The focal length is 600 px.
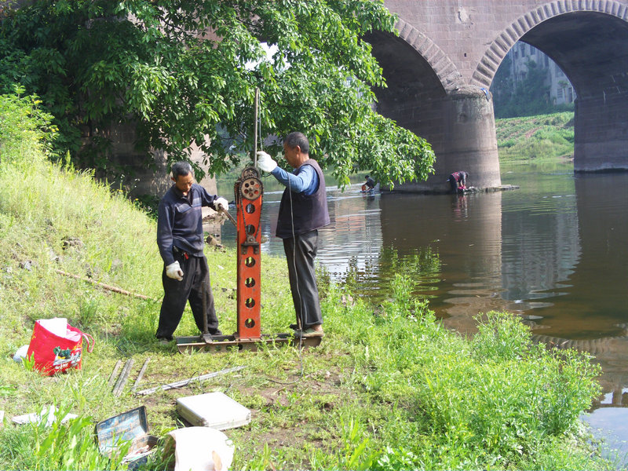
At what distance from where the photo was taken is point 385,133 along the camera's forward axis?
42.2 ft

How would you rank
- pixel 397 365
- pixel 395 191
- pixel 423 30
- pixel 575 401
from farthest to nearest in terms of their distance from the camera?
1. pixel 395 191
2. pixel 423 30
3. pixel 397 365
4. pixel 575 401

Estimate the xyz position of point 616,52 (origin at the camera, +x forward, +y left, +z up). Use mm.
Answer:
(31594, -15877, 9576)

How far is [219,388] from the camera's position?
4.37m

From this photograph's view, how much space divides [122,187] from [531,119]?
192 feet

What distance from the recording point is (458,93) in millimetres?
25016

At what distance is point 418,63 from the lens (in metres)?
24.9

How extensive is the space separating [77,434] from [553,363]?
3.72 meters

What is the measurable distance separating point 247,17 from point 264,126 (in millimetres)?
2418

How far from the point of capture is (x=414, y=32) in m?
23.9

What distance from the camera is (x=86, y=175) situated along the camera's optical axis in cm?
1000

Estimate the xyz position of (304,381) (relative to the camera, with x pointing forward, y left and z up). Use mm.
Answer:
(4547, 68, -1105)

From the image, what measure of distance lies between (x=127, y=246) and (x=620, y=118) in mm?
32098

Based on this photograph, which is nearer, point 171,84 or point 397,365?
point 397,365

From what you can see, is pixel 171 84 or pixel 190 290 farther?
pixel 171 84

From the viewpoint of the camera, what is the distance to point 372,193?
93.2 feet

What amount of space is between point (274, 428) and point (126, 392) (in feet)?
3.87

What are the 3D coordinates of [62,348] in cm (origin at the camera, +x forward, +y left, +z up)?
(449, 188, -84)

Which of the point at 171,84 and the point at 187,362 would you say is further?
the point at 171,84

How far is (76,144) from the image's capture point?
36.3 feet

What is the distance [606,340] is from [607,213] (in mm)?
11643

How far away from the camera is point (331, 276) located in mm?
9891

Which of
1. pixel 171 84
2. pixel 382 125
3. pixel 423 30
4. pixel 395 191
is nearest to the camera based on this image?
pixel 171 84
